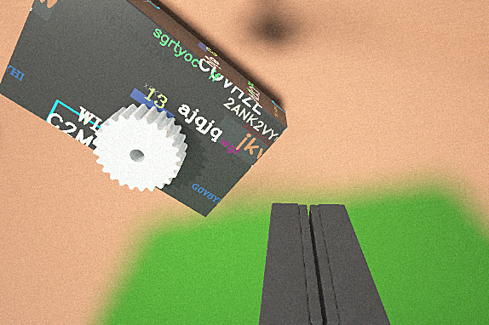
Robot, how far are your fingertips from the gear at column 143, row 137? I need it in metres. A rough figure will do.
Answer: 0.15 metres
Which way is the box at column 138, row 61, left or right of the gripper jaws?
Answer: left
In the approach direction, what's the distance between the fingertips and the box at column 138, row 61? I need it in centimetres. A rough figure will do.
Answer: 14 centimetres
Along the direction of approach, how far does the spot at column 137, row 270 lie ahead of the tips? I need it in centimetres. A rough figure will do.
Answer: 17 centimetres
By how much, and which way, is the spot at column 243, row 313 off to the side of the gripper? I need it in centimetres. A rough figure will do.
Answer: 5 centimetres left
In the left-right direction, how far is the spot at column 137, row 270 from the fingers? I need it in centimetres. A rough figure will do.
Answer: 16 centimetres left
